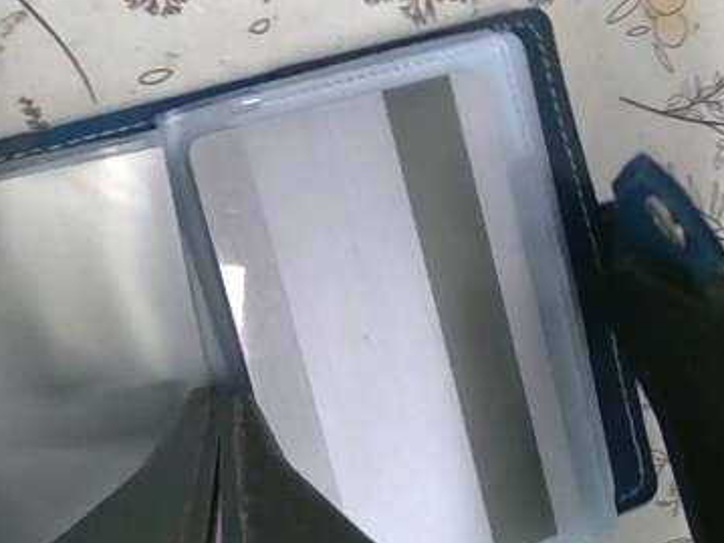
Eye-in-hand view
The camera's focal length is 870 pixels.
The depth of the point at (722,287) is 15.5 centimetres.
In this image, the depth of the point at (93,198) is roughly 13.5 centimetres.
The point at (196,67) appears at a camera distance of 14.9 centimetres.
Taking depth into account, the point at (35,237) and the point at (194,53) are 4.3 centimetres apart.
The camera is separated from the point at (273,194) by 14.6 centimetres.
